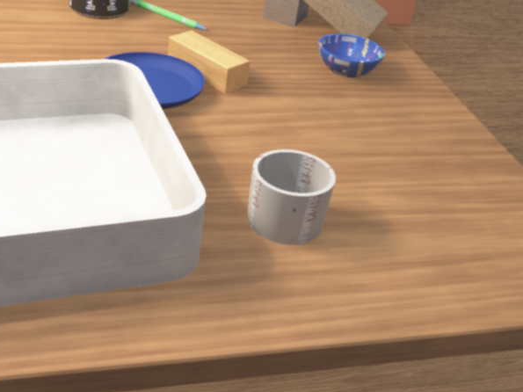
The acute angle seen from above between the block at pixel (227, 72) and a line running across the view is 43 deg.
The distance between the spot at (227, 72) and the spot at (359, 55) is 22.6 cm.
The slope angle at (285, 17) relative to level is 90 deg.
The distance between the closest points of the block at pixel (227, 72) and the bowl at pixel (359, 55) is 11.4 cm.
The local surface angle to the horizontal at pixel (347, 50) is 53 deg.
